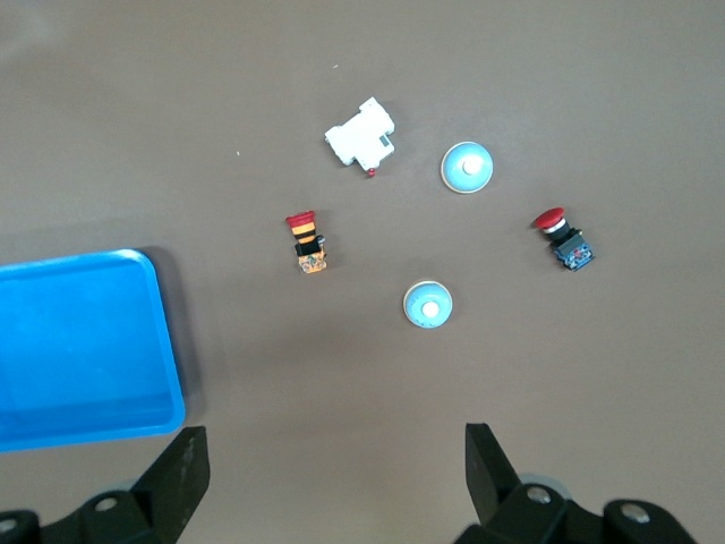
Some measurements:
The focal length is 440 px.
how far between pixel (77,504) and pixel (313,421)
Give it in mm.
400 millimetres
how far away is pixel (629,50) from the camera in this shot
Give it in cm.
52.9 centimetres
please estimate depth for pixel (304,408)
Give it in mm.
626 millimetres
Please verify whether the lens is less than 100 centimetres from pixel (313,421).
yes
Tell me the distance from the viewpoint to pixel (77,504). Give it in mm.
672 millimetres
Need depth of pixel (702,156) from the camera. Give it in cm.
54.4 centimetres
